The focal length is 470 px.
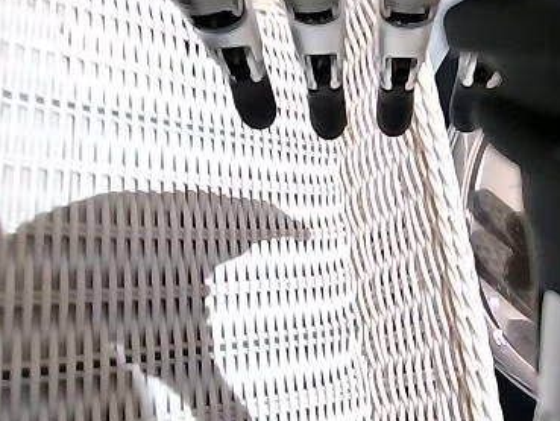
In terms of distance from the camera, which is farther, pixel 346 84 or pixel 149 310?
pixel 346 84

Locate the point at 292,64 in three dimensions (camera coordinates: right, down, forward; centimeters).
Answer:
(0.9, -8.8, 30.5)

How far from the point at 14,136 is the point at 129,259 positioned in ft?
0.217

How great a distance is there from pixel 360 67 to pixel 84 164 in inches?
6.72

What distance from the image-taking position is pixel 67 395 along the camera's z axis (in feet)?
0.611

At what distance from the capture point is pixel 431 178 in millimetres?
251

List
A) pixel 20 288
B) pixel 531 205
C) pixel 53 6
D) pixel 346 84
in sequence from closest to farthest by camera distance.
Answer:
1. pixel 531 205
2. pixel 20 288
3. pixel 53 6
4. pixel 346 84

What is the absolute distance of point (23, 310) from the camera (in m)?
0.191

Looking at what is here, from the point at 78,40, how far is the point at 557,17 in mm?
235

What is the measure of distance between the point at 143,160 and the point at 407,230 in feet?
0.459

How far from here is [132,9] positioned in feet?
0.864

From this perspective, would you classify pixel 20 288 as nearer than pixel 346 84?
Yes

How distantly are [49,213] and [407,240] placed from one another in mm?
172

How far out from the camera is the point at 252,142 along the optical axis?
0.889 ft

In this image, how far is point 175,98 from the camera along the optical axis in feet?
0.844

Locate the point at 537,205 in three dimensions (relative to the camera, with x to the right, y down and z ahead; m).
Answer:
(0.035, -0.001, 0.061)

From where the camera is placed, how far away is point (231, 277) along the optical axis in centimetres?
23.6

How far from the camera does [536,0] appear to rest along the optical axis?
0.166 ft

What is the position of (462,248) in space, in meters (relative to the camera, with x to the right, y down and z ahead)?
(0.094, 0.020, 0.236)

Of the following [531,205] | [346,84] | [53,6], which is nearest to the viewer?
[531,205]

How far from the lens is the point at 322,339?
0.811 ft

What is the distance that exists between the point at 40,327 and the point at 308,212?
14.3cm

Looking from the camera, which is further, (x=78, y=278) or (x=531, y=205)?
(x=78, y=278)
